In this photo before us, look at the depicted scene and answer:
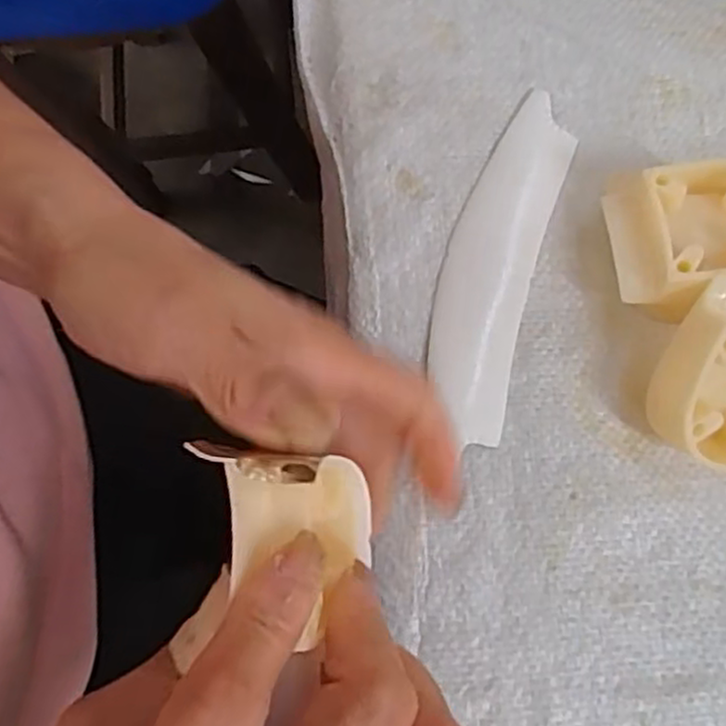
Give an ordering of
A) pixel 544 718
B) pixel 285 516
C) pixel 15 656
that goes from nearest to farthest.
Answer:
pixel 285 516, pixel 544 718, pixel 15 656

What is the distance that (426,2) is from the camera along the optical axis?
0.953 feet

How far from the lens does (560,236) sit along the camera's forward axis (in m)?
0.272

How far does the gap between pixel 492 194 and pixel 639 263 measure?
67 millimetres

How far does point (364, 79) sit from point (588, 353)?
5.72 inches

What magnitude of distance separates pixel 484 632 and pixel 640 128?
0.673 feet

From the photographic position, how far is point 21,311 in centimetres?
31.5

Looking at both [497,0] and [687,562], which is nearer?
[687,562]

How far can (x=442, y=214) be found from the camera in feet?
0.907

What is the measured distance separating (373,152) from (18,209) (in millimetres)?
128

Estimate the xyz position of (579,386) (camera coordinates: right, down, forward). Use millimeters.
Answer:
(83, 8, 260)

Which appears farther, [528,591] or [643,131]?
[643,131]

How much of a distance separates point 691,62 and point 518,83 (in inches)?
2.91

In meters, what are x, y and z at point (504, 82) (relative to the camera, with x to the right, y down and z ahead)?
(0.060, -0.118, 0.283)

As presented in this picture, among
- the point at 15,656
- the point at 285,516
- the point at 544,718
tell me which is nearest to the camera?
the point at 285,516

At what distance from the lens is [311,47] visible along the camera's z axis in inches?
12.26

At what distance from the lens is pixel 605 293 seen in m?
0.266

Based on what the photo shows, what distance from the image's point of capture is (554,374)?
26.2 cm

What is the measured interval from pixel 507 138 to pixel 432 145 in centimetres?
3.1

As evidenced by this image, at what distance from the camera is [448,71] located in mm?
285

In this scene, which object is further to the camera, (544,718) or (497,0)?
(497,0)

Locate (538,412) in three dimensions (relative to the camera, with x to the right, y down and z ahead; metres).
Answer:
(0.066, 0.018, 0.260)

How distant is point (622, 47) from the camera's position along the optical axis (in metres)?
0.279
